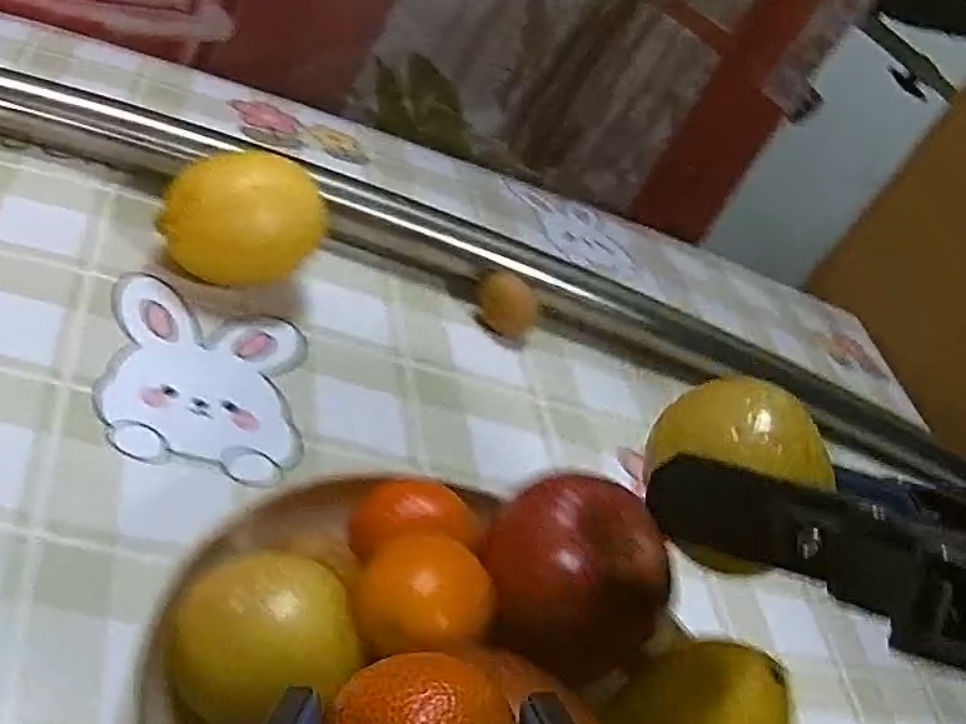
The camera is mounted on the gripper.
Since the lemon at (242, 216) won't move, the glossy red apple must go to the left in the image to meet it.
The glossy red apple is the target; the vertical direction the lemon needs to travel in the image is down.
